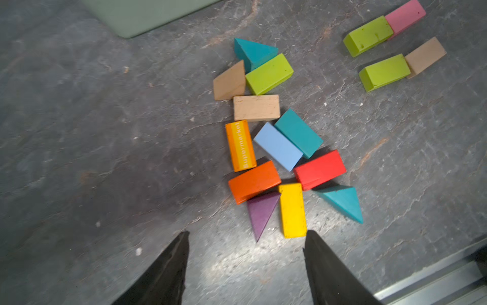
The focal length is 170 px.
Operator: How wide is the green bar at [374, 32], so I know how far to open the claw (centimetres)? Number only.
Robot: 3.2
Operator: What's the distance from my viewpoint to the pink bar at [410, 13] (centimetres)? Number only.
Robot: 24.5
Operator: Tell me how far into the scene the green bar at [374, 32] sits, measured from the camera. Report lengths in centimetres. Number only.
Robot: 23.9
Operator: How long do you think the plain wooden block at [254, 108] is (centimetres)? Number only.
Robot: 5.9
